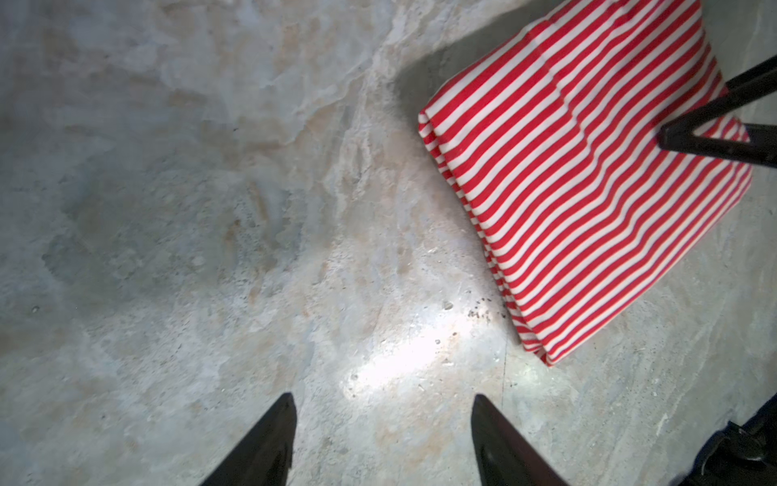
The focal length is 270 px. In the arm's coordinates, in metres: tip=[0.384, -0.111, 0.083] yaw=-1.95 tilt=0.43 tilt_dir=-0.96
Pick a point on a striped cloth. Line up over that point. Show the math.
Striped cloth: pixel (589, 208)
Going straight down, the gripper lands at: (349, 322)
Gap right in the image ≈ 0.155 m
Gap up in the image ≈ 0.065 m
Image right, in the arm's axes = (cos(yaw), sin(yaw)) = (cos(-1.95), sin(-1.95)) = (-0.370, -0.929)
Image up, in the arm's axes = (-sin(yaw), cos(yaw)) = (0.929, -0.370)
Move = gap right × image right + gap up × image up = 0.155 × (-0.370, -0.929) + 0.065 × (0.929, -0.370) = (0.003, -0.168) m
New position = tip + move = (0.384, -0.111) + (0.003, -0.168) = (0.387, -0.279) m
Distance to move = √(0.003² + (-0.168)²) = 0.168 m
Lined up already (within 0.02 m)? 0.168 ≥ 0.02, so no
